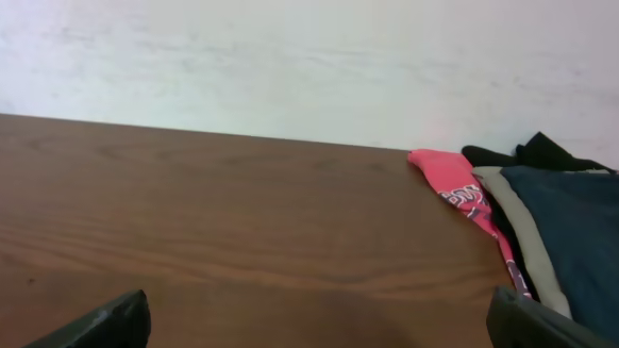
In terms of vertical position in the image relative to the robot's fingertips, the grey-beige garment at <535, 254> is further up.
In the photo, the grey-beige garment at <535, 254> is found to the right of the gripper.
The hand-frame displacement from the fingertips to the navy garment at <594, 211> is 310 millimetres right, 109 millimetres down and 269 millimetres forward.
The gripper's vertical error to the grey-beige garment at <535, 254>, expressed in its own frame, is 123 millimetres down.
